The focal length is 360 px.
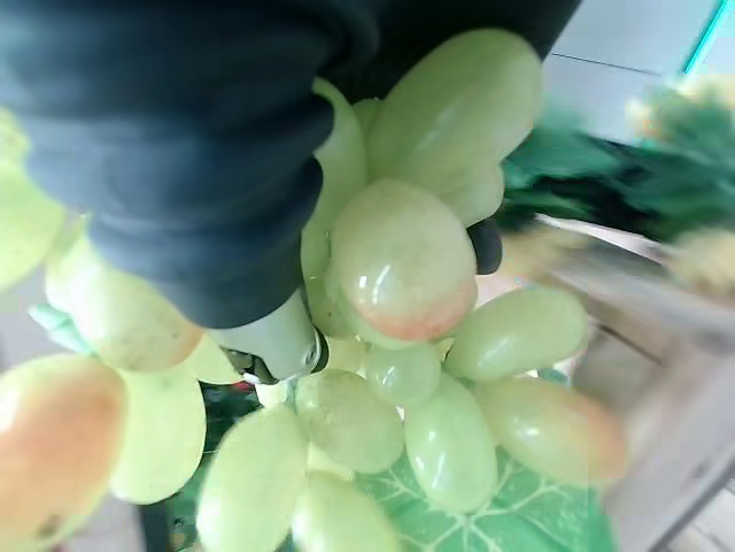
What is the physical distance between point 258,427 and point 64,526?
0.042 meters

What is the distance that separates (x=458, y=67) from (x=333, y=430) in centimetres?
8.9

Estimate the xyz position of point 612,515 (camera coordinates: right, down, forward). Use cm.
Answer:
(7.9, 6.7, 10.9)

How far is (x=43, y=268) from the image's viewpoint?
0.272ft

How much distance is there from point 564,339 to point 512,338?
1.1cm

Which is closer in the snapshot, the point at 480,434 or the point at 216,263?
the point at 216,263

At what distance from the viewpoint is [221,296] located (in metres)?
0.061

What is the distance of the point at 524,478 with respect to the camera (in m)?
0.105

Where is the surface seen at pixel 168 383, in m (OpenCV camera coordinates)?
(-0.041, 0.020, 0.082)

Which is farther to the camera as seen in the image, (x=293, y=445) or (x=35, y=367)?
(x=293, y=445)

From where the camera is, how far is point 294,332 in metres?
0.078

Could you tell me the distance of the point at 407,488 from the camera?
0.109 meters

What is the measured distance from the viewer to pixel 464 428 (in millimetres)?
92

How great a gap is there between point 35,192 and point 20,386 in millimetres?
38

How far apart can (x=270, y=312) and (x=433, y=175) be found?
46 millimetres

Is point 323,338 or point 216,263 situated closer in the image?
point 216,263

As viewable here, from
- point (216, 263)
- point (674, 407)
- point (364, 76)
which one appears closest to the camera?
point (216, 263)

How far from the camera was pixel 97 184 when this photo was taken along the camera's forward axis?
47mm

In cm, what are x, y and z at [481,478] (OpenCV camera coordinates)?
(3.3, 4.6, 9.0)

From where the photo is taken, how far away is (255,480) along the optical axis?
9.0cm

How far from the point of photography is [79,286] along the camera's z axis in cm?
7.0

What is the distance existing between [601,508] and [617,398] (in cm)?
3.1

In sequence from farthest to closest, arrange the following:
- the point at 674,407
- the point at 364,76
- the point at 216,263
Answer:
the point at 674,407
the point at 364,76
the point at 216,263
